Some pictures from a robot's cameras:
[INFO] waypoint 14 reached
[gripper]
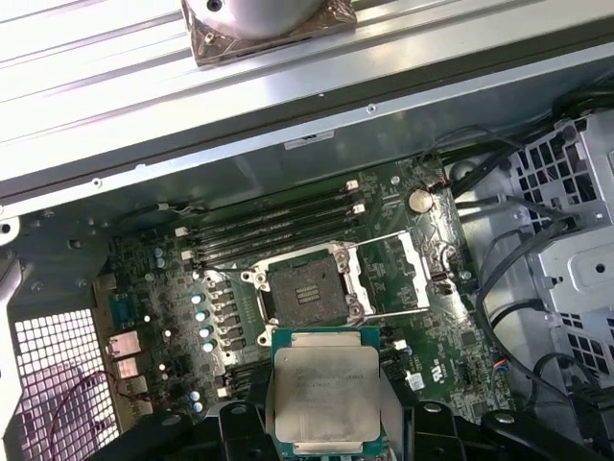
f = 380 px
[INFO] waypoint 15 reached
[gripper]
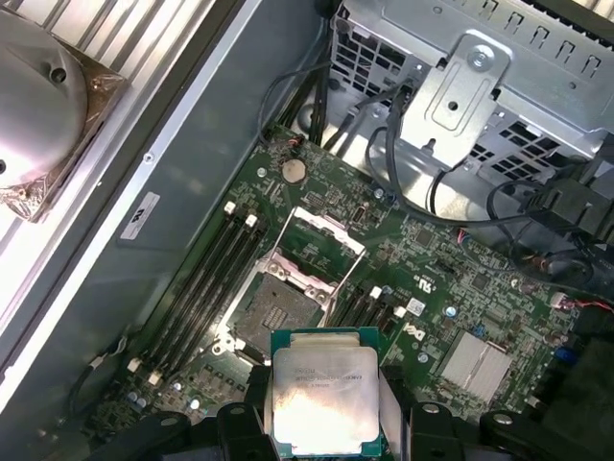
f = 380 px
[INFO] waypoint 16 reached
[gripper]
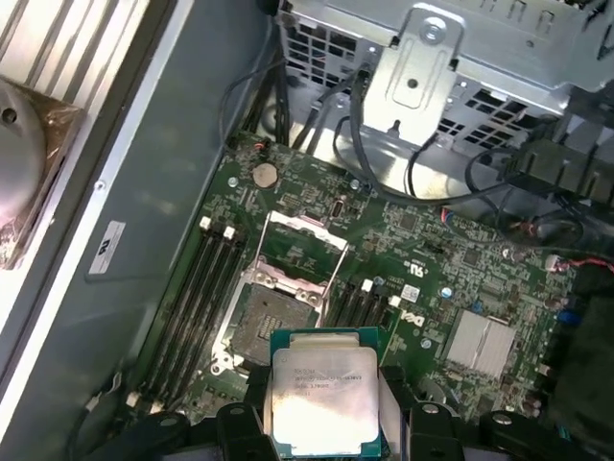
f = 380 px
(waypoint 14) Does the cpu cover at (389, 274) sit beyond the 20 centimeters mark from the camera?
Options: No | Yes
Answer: Yes
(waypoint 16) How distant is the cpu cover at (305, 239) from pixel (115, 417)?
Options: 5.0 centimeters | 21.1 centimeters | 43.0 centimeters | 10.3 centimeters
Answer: 21.1 centimeters
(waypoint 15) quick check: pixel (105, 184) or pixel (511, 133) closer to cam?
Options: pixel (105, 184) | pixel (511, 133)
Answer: pixel (105, 184)
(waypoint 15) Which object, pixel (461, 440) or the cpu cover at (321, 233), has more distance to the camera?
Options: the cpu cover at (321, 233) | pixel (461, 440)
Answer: the cpu cover at (321, 233)
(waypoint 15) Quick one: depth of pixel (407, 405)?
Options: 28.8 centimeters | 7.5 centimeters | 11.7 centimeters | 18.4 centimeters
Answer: 11.7 centimeters
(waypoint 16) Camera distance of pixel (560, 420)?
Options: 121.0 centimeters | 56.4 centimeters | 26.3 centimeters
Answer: 26.3 centimeters
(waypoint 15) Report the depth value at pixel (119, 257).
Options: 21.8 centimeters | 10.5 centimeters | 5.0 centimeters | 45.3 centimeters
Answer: 21.8 centimeters
